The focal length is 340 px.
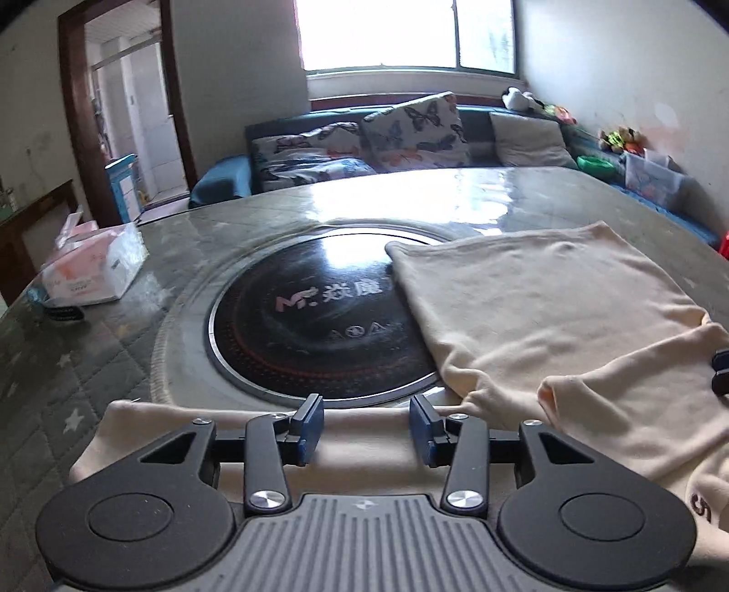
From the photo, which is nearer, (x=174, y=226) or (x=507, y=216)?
(x=507, y=216)

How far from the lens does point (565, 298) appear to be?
24.3cm

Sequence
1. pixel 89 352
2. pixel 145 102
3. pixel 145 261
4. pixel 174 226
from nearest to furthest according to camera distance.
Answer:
pixel 89 352
pixel 145 261
pixel 174 226
pixel 145 102

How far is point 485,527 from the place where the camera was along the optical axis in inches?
2.09

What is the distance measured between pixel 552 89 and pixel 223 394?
3.26 metres

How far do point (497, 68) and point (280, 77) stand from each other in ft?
6.92

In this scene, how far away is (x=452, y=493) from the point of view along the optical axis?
0.07 meters

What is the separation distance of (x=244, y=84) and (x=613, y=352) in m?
2.17

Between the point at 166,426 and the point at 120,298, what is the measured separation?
244 millimetres

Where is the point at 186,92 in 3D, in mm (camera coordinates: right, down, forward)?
(-1083, -1363, 1466)

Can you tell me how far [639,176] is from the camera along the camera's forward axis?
1409mm

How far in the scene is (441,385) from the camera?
199 mm

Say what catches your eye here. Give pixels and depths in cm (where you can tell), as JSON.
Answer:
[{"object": "burner", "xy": [315, 318], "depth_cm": 25.8}, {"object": "blown-out window", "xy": [405, 33]}]

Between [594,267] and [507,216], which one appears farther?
[507,216]

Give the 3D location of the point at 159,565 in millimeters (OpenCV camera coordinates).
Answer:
(-35, 41, 37)

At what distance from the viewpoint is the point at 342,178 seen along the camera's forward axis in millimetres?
1581

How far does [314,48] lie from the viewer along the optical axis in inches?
80.35

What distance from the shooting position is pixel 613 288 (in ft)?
0.82
